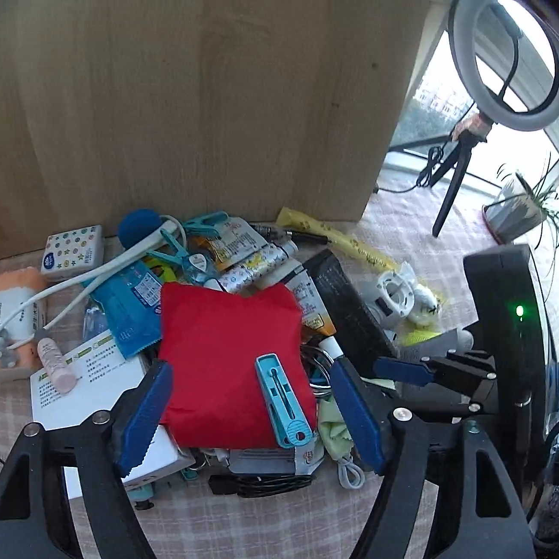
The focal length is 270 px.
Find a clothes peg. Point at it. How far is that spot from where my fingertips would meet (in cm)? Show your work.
Where the fingertips would meet: at (251, 361), depth ≈ 13.1 cm
Clothes peg: at (282, 400), depth ≈ 13.7 cm
Forward = object depth - fingertip depth = 13.7 - 13.1 = 0.6 cm
Right of the fingertips ≈ 1.7 cm
Down from the fingertips ≈ 2.4 cm
Distance = √(forward² + right² + down²) = √(0.6² + 1.7² + 2.4²) = 3.0 cm
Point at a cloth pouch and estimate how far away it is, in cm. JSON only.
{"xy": [231, 352], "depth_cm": 16.2}
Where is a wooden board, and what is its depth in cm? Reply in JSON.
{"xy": [170, 107], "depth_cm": 17.7}
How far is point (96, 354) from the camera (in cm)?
17.7
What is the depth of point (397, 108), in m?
0.199
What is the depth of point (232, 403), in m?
0.145
